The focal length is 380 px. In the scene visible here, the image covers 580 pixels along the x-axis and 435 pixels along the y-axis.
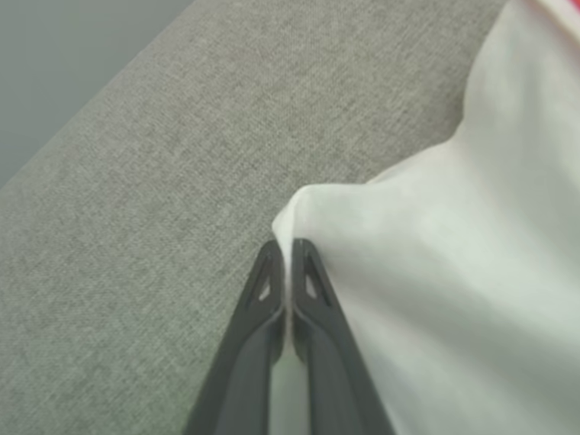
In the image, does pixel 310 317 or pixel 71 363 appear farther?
pixel 71 363

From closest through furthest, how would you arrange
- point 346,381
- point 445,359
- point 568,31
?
point 346,381
point 445,359
point 568,31

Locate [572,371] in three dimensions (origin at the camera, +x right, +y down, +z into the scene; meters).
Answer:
(0.062, 0.034, 0.081)

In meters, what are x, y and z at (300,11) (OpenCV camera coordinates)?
(0.004, -0.077, 0.141)

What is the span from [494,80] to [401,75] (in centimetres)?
2.7

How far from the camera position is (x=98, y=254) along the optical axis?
0.374ft

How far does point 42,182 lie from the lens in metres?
0.136

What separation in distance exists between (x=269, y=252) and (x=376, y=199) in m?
0.033

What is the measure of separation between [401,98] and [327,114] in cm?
2.3

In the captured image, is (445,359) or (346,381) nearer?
(346,381)

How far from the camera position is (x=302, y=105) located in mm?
121

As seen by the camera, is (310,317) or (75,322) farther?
(75,322)

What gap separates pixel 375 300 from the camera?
0.097 m

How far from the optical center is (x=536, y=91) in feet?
0.352

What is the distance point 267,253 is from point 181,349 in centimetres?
3.4

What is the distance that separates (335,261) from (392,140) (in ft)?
0.129

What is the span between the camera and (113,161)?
0.130 m

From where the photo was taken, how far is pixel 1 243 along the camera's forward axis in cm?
12.7

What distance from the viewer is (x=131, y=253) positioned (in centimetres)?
11.1

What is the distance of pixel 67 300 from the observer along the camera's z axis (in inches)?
4.32

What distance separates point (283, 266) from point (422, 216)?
3.9 centimetres

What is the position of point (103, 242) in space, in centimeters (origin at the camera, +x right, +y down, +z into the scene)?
(-5.9, 0.8, 11.5)

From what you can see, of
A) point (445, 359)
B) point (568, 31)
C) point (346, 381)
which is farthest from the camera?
point (568, 31)
